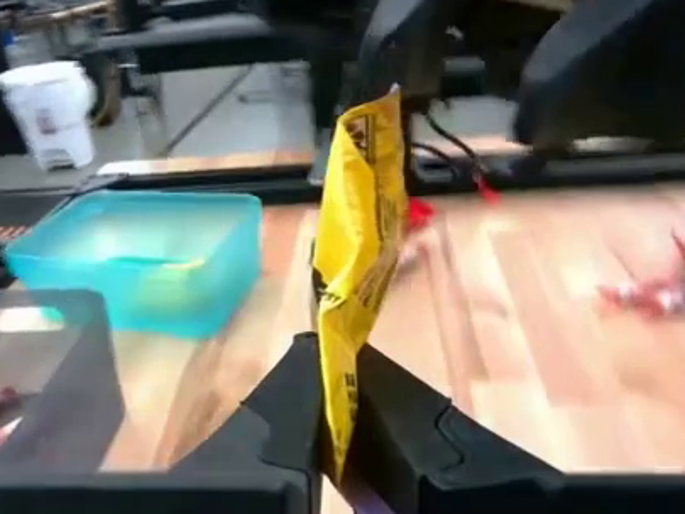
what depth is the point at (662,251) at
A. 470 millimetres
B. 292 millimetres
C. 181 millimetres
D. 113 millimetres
A. 470 millimetres
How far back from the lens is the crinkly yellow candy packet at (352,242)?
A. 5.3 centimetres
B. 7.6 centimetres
B. 7.6 centimetres
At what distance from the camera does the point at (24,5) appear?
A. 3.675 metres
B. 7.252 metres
A. 3.675 metres
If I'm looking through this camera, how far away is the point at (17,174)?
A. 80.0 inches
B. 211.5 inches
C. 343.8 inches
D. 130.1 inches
D. 130.1 inches
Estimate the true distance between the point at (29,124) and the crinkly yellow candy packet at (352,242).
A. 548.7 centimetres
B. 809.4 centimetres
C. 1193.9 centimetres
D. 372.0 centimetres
D. 372.0 centimetres
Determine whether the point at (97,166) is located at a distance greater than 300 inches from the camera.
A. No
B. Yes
A. No
